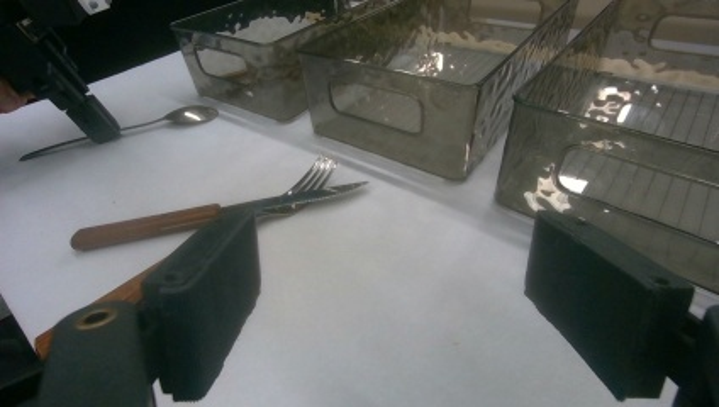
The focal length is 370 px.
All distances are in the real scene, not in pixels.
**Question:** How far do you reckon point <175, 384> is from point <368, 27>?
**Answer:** 0.369 metres.

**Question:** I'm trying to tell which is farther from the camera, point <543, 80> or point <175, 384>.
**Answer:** Point <543, 80>.

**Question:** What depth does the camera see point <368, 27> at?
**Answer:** 0.368 metres.

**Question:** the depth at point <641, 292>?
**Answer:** 0.065 metres.

